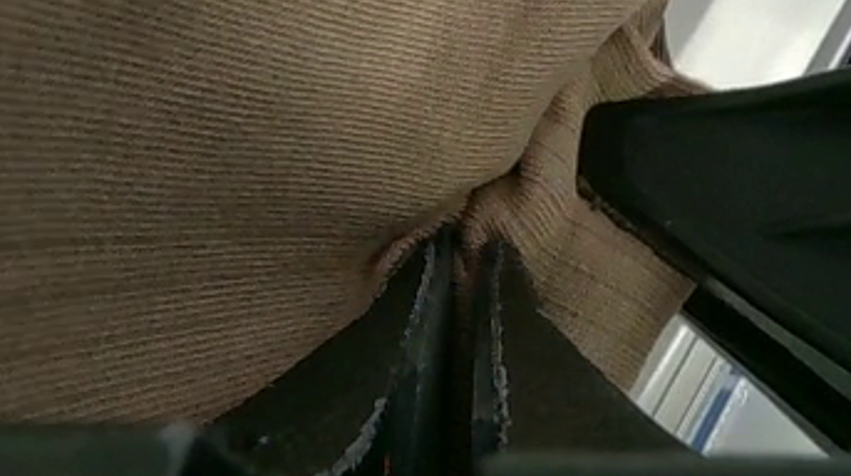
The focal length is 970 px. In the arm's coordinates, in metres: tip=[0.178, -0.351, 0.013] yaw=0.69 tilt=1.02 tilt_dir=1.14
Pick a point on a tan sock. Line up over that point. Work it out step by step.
Tan sock: pixel (105, 85)
Going straight down, the gripper lands at: (468, 257)
Offset right in the image: about -0.049 m
Offset up in the image: about 0.047 m
Image right, in the arm's axes = (cos(yaw), sin(yaw)) = (cos(0.69), sin(0.69)) = (0.771, 0.637)
Image up, in the arm's axes = (-sin(yaw), cos(yaw)) = (-0.637, 0.771)
Move = offset right * image right + offset up * image up = -0.049 * (0.771, 0.637) + 0.047 * (-0.637, 0.771) = (-0.068, 0.005) m
New position = tip + move = (0.178, -0.351) + (-0.068, 0.005) = (0.110, -0.346) m
Length of the move = sqrt((-0.068)^2 + 0.005^2) = 0.068 m
Lined up to begin with (within 0.02 m)? 0.068 >= 0.02, so no
